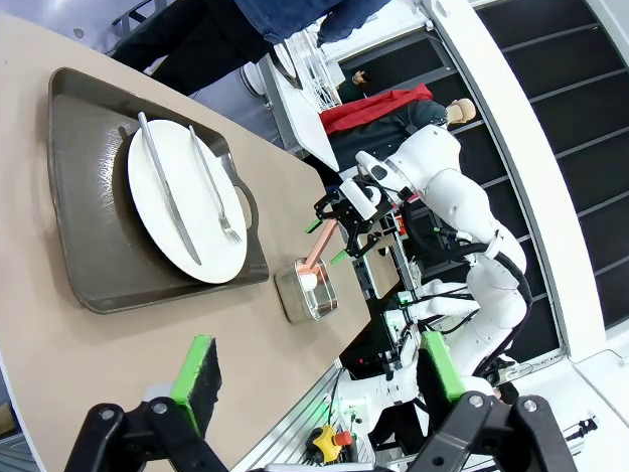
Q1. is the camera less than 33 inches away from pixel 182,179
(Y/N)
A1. Y

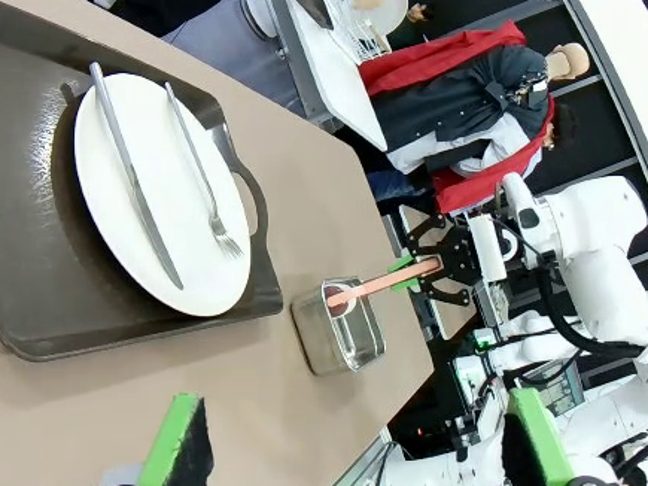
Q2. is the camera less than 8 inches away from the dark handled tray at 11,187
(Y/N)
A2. N

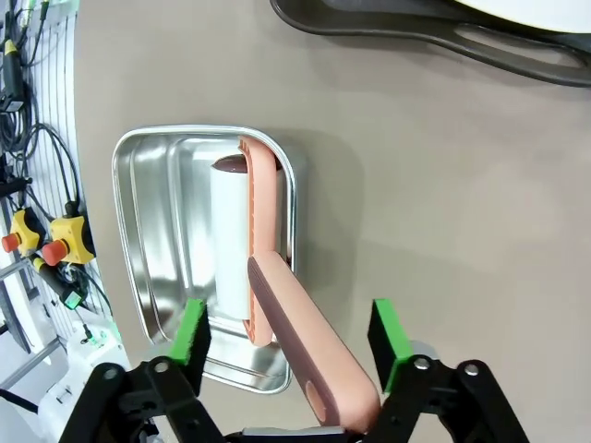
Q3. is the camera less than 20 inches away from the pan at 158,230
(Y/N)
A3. Y

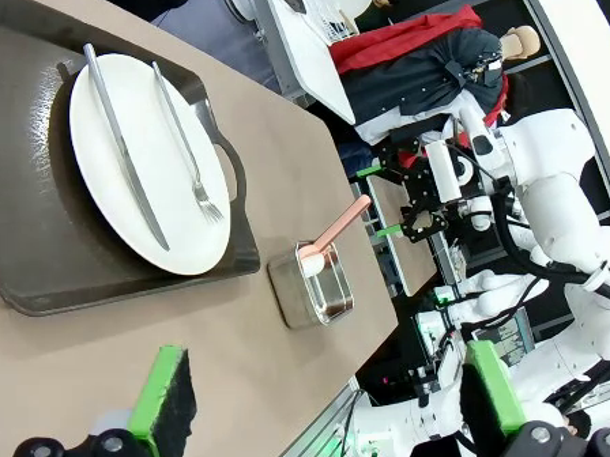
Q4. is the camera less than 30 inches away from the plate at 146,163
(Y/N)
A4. Y

